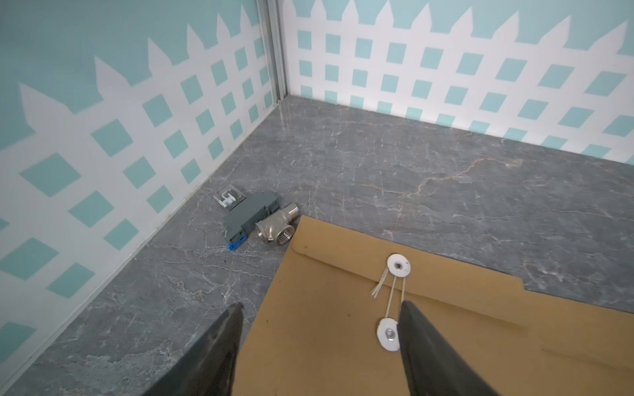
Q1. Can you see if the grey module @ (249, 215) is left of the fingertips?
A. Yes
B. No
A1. A. Yes

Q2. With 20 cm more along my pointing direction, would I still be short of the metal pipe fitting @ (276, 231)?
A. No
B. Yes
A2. A. No

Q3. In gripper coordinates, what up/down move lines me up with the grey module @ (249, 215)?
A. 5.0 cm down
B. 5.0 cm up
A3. A. 5.0 cm down

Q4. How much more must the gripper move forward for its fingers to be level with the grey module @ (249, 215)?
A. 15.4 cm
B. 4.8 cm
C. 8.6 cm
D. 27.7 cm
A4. A. 15.4 cm

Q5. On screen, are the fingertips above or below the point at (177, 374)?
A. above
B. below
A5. A. above

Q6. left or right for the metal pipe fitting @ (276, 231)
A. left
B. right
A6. A. left

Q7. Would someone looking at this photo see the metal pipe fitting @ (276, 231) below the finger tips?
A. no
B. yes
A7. A. no

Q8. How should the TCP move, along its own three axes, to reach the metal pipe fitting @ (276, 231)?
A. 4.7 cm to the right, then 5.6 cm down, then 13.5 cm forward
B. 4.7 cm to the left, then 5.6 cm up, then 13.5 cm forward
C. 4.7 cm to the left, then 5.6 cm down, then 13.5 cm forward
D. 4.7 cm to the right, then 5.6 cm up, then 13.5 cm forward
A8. C. 4.7 cm to the left, then 5.6 cm down, then 13.5 cm forward

